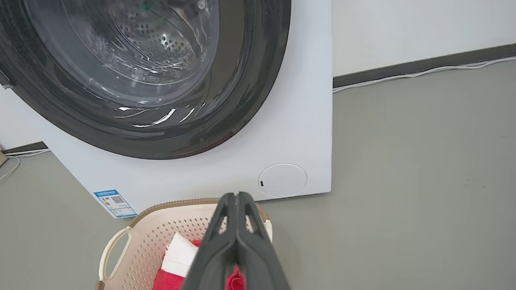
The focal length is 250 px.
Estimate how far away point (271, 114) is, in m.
0.505
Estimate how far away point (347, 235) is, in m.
0.567
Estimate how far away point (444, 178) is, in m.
0.614
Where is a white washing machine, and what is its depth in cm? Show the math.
Pixel: (167, 63)
Endpoints: (17, 94), (331, 94)
Apparent span = 331 − 17 = 314 px
True span ≈ 58.4 cm
Depth = focal length × true span ÷ apparent span = 250 × 58.4 ÷ 314 = 46.5 cm
